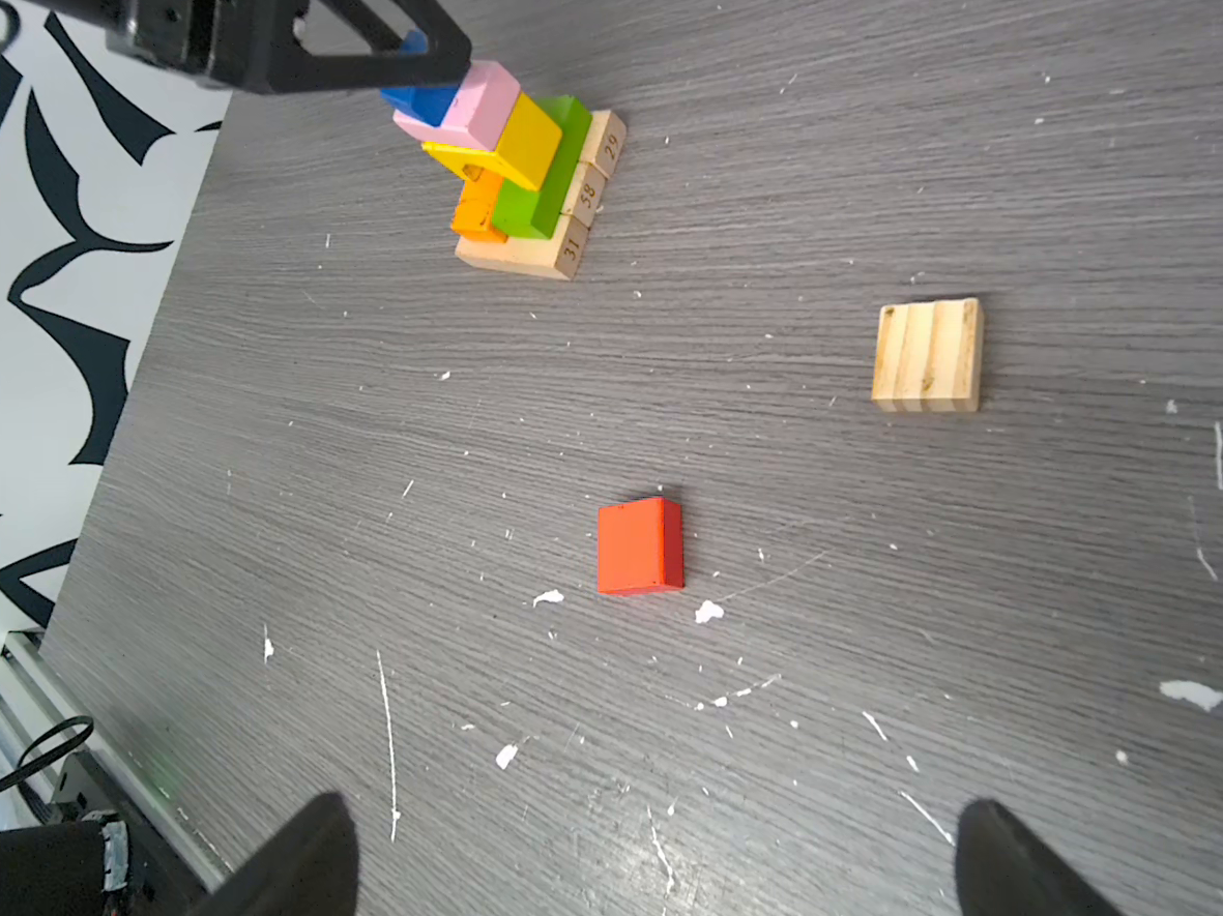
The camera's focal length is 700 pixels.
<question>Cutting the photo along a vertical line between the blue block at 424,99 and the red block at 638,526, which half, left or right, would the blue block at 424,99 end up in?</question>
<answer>Left</answer>
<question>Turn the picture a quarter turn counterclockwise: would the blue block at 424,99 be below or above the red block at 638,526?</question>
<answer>Below</answer>
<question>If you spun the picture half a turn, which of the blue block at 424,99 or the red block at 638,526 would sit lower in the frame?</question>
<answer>The blue block</answer>
